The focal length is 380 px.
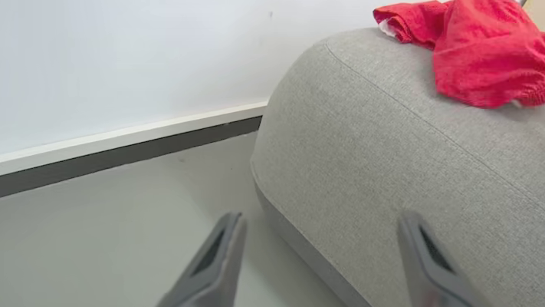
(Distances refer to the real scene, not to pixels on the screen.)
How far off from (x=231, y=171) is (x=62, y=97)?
0.983 feet

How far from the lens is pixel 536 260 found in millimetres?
296

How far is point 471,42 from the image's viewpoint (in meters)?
0.371

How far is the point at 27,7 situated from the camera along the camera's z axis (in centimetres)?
45.6

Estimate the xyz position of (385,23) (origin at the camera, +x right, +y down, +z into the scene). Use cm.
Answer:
(14.5, -16.5, 48.0)

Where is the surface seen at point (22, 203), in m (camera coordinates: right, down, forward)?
(-0.361, 0.073, 0.570)

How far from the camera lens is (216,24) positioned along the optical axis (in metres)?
0.629

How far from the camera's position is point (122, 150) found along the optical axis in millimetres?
652

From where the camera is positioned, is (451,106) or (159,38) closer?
(451,106)

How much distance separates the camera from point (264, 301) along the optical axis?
52.9 cm

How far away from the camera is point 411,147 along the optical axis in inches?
14.57

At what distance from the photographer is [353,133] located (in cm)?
40.8

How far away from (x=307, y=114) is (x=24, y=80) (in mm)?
353

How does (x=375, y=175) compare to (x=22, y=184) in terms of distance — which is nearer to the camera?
(x=375, y=175)

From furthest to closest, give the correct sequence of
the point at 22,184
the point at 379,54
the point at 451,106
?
the point at 22,184 → the point at 379,54 → the point at 451,106

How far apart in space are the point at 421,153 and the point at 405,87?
7.8cm

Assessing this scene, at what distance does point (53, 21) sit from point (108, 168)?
252 mm

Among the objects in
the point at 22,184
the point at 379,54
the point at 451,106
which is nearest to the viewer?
the point at 451,106

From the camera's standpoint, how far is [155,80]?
619 millimetres

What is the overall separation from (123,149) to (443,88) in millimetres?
506

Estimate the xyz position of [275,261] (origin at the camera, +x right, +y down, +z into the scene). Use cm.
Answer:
(0.6, 17.3, 59.0)

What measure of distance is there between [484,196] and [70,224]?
54.3cm
